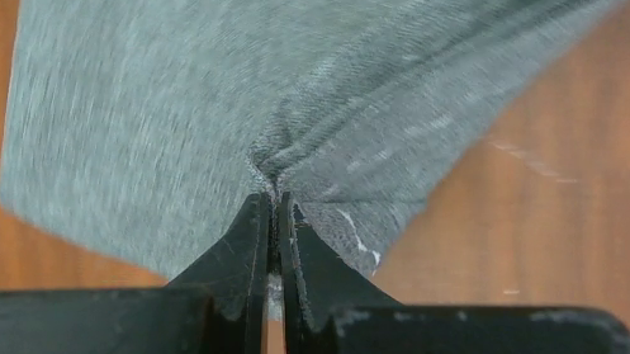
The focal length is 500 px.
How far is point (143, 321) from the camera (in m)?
0.03
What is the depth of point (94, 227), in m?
0.24
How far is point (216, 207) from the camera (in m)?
0.22
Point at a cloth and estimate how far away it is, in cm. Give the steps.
Location: (308, 14)
Edges: (14, 55), (559, 55)
Size in the image = 559 - 14 = 545 px
Real size ≈ 23.8 cm
Depth = focal length × real size / size in the image = 500 × 23.8 / 545 = 21.8 cm
